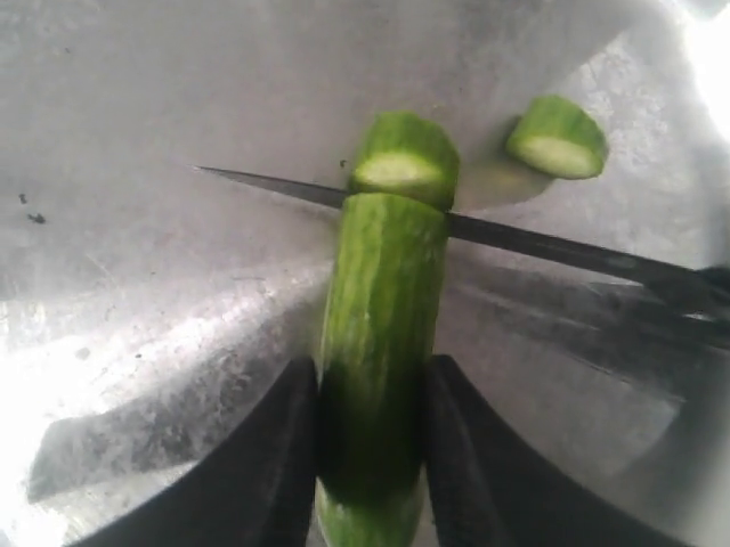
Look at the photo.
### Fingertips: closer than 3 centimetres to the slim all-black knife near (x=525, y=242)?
no

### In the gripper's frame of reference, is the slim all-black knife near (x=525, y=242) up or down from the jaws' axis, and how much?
up: 0.020 metres

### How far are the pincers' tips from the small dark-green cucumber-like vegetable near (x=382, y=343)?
approx 0.020 metres

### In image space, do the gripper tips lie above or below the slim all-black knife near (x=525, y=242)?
below

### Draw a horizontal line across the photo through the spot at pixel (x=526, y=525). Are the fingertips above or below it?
above

